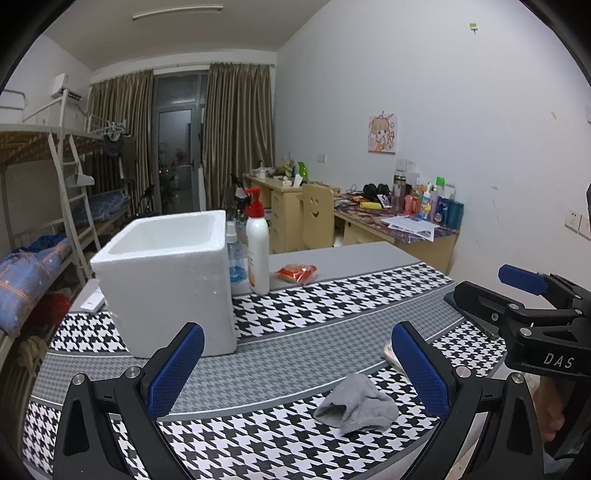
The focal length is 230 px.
Operator: Camera-to-surface at (178, 100) range?
A. 1.770m
B. 0.728m
C. 1.135m
D. 2.759m
Robot: D. 2.759m
Operator: Camera-to-surface at (460, 362) range?
A. 0.531m
B. 0.261m
Robot: B. 0.261m
Operator: Camera-to-surface at (443, 210) range?
A. 1.040m
B. 0.614m
Robot: A. 1.040m
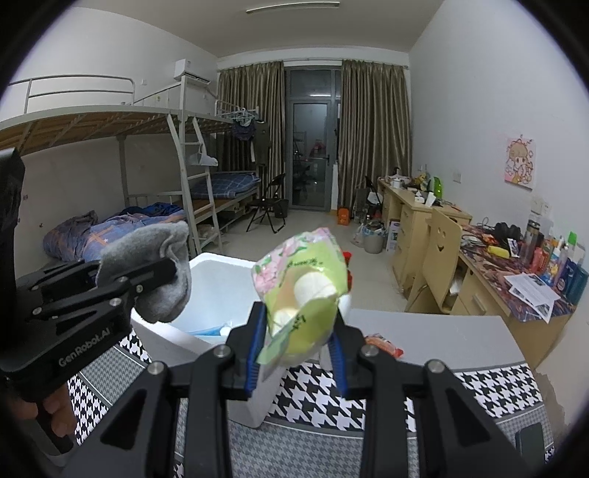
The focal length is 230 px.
Operator: Camera-to-surface at (264, 111) range?
A. 3.261m
B. 1.905m
Robot: A. 3.261m
Operator: Camera-to-surface at (256, 181) range?
A. 3.477m
B. 1.979m
Robot: A. 3.477m
Operator: Camera-to-surface at (154, 120) range?
A. 2.768m
B. 1.500m
Robot: B. 1.500m
